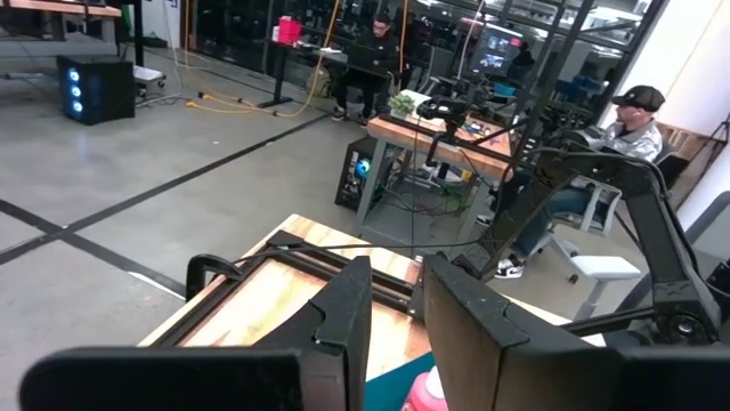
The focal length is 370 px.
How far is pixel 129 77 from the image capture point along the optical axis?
330.1 centimetres

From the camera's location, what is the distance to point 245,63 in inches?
224.27

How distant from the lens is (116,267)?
1.822 m

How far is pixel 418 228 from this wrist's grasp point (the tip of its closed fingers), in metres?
2.432

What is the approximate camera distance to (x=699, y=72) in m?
3.884

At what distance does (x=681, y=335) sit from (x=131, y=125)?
12.997 ft

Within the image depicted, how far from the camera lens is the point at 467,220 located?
1985 mm

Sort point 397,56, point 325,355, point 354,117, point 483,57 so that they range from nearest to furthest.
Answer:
point 325,355 → point 483,57 → point 397,56 → point 354,117

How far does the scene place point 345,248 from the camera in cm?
84.5

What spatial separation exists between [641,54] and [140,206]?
513.5 cm

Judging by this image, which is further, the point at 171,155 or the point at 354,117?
the point at 354,117

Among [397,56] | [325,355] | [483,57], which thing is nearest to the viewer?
[325,355]

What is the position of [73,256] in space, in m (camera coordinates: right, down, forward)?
(-1.464, 0.235, 1.819)

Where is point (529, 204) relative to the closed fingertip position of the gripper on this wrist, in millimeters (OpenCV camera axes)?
(238, -25, 453)

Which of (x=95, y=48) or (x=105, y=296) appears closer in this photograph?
(x=105, y=296)

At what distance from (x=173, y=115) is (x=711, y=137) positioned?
575.2cm

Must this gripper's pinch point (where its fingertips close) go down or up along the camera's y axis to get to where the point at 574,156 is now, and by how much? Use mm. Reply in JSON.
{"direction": "up", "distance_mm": 90}

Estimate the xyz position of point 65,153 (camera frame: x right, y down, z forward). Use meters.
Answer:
(-2.185, -0.402, 2.642)

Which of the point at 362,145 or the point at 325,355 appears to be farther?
the point at 362,145

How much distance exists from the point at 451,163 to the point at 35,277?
2001mm

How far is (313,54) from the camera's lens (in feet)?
13.966

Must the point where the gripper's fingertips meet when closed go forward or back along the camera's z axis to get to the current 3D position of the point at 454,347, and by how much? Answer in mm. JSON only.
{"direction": "back", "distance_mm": 32}

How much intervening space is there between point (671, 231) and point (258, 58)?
605.0cm

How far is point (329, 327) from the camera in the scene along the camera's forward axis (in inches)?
2.52

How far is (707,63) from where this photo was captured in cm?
382.6

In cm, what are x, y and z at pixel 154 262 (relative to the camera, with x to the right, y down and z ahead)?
(-111.1, 27.6, 191.5)

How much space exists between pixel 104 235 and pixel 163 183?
69.1 cm
